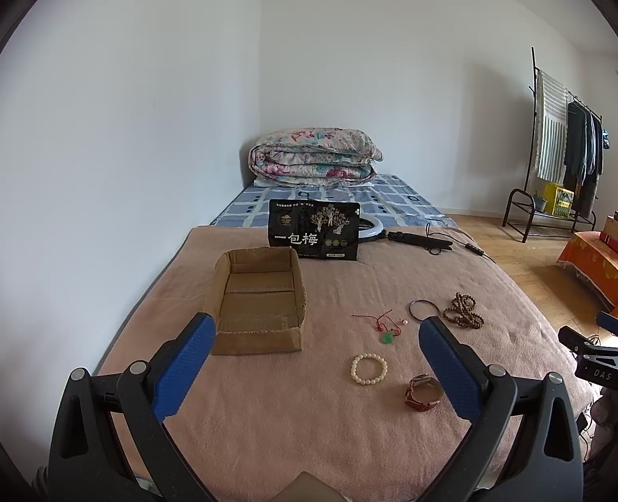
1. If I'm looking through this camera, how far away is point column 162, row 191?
~582 mm
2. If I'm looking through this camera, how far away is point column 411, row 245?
~723 mm
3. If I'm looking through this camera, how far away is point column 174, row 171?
~626 mm
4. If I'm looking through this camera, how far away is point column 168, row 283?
~537 mm
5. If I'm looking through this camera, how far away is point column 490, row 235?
~1555 mm
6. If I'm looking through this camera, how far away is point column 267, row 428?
~269 mm
